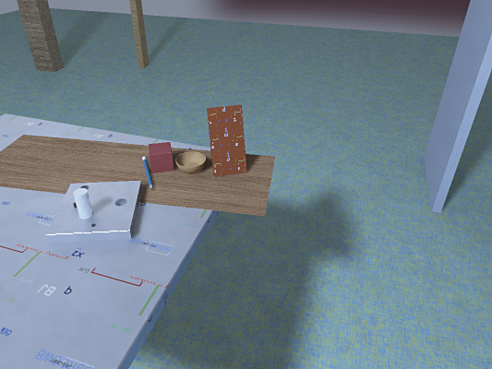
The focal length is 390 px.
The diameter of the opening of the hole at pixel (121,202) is 0.023 m.
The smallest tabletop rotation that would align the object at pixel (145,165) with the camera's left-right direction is 71 degrees.
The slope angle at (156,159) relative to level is 88 degrees.
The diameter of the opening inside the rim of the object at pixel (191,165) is 0.064 m.
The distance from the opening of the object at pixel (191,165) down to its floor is 0.022 m.
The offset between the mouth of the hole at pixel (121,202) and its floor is 0.014 m.
